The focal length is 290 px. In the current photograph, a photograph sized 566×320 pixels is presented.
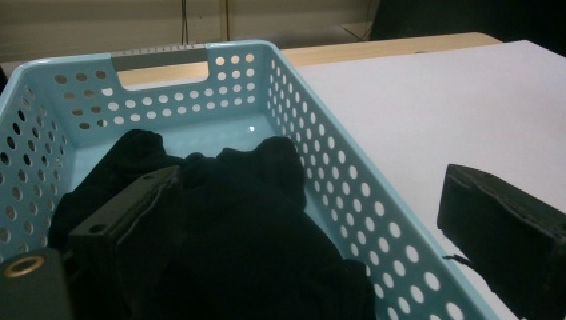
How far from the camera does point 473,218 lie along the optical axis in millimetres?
78

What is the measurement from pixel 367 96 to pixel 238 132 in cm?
19.1

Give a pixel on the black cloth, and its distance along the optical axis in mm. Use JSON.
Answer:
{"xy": [247, 226], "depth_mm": 186}

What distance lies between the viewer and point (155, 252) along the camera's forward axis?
0.078m

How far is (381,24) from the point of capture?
4.992 feet

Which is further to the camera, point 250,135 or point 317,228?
point 250,135

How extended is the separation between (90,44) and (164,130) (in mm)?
1246

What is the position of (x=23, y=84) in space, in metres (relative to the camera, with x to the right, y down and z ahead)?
(-0.193, -0.056, 0.213)

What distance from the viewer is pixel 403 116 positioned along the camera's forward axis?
366 millimetres

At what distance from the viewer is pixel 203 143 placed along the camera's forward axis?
0.293m

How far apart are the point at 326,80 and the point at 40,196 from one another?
1.122ft

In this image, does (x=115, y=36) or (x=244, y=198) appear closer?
(x=244, y=198)

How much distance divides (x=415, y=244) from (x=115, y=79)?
10.51 inches

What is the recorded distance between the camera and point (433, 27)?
1451mm

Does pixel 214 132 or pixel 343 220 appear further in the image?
pixel 214 132

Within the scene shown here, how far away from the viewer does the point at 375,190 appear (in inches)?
6.64

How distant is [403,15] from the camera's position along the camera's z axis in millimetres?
1453

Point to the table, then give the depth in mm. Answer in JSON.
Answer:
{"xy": [427, 114], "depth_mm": 376}

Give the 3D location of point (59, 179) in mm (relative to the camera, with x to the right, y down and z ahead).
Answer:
(-179, 16, 229)
